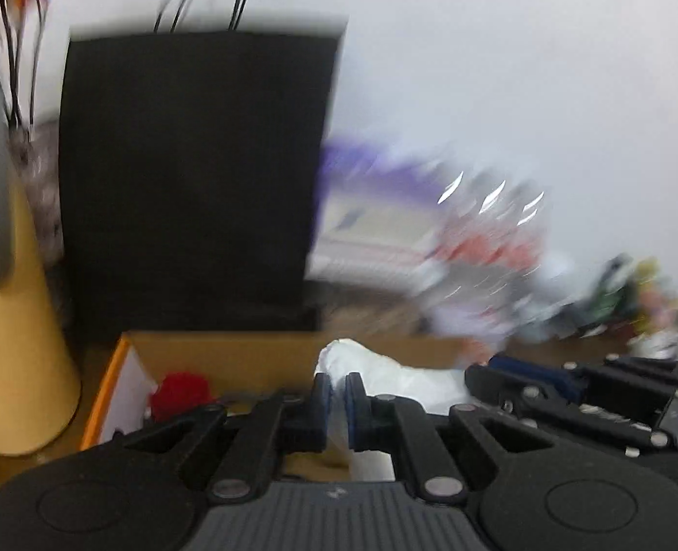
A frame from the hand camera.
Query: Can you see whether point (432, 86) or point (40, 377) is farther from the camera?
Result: point (432, 86)
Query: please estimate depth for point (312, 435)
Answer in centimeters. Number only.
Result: 8.7
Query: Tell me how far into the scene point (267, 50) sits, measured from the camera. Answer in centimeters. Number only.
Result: 23.3
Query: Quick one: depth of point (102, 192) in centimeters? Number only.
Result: 26.3
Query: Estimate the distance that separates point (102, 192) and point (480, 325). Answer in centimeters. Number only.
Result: 39.8
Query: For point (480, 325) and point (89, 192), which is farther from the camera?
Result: point (480, 325)
